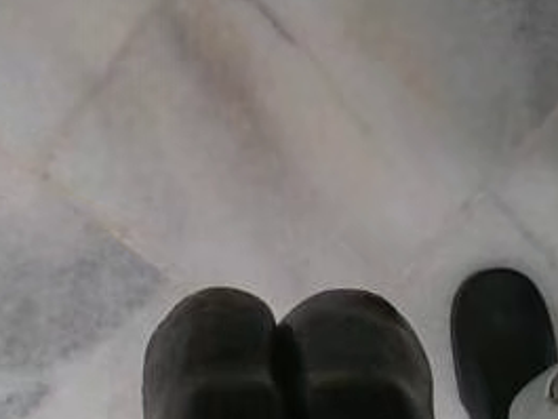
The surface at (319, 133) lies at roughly six hundred forty-three millimetres from the camera.
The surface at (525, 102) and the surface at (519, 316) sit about one hundred fifty-one millimetres from each other.
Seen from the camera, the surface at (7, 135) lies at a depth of six hundred seventy millimetres.
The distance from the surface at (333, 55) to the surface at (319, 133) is fifty-seven millimetres.
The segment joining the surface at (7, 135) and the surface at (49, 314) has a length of one hundred forty-four millimetres.
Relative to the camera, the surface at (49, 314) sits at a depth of six hundred sixty-four millimetres.
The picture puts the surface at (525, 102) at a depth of six hundred twenty-eight millimetres.
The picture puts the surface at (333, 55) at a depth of six hundred forty-three millimetres.
